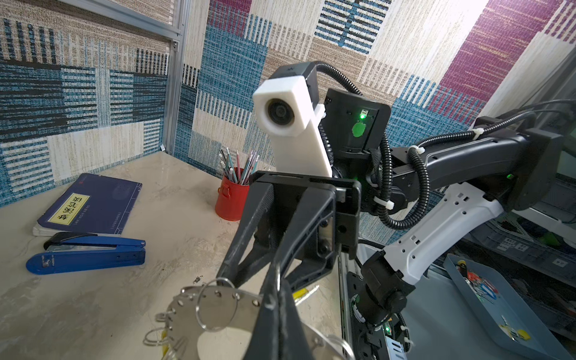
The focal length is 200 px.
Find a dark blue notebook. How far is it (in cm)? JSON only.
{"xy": [90, 202], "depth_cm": 45.1}
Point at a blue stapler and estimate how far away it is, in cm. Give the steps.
Location: (87, 253)
Edges: (83, 233), (87, 270)
Span in the image = √((87 − 83)² + (270 − 233)²) = 37 px
Physical span ≈ 6.3 cm
Depth = focal length × physical span ÷ span in the image = 200 × 6.3 ÷ 37 = 34.1 cm
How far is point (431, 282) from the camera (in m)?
0.643
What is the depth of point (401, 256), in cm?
37.8
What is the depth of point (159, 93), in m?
0.698
